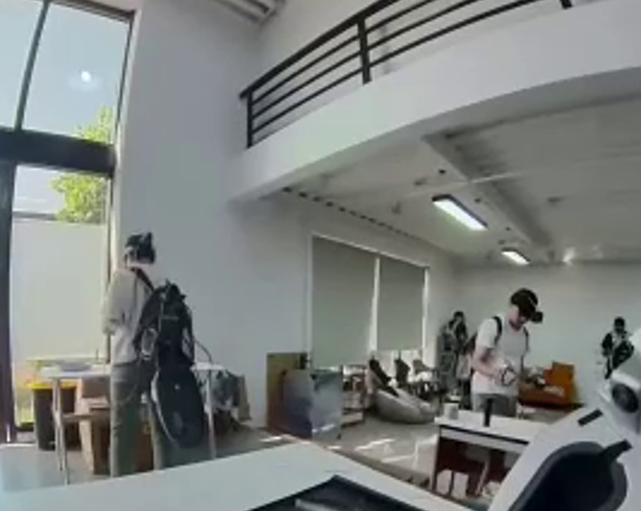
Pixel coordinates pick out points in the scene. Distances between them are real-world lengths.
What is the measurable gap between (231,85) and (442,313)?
4.687m

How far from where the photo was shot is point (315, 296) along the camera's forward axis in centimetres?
479.9

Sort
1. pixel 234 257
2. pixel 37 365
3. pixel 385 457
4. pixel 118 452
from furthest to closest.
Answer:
pixel 234 257 → pixel 385 457 → pixel 37 365 → pixel 118 452

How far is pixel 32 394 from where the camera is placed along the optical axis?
2243mm

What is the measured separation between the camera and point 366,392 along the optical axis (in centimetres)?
519.4

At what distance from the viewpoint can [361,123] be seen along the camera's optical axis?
2.892 metres

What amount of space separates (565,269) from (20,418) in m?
7.578

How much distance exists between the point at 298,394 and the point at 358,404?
1.514 metres

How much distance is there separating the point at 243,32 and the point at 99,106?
209.2 centimetres

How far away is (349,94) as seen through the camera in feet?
9.818

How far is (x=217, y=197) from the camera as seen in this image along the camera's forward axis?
12.902ft

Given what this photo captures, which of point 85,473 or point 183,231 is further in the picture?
point 183,231

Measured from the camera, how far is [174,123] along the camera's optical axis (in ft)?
12.137

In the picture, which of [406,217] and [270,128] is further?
[406,217]

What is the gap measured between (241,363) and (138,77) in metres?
3.231

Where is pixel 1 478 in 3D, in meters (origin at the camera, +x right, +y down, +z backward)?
(-2.205, 1.397, -1.591)

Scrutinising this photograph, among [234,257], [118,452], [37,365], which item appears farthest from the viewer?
[234,257]

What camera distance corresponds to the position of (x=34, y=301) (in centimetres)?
266.0

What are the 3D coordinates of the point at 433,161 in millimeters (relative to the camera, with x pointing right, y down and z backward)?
(1067, -911, -3576)

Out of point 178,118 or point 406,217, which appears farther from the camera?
point 406,217

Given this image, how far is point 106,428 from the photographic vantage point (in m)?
2.078

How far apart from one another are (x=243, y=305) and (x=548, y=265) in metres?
5.084

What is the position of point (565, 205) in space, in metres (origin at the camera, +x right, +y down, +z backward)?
(2.892, -0.729, -4.162)
